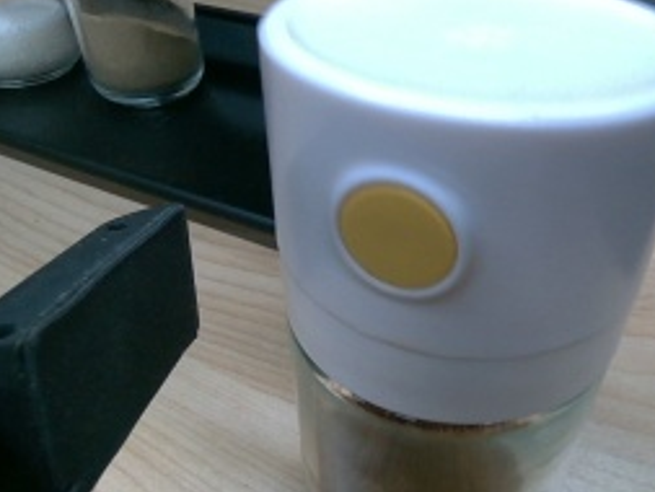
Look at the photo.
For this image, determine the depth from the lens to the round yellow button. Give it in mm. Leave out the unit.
62
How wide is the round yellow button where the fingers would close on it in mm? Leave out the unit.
14
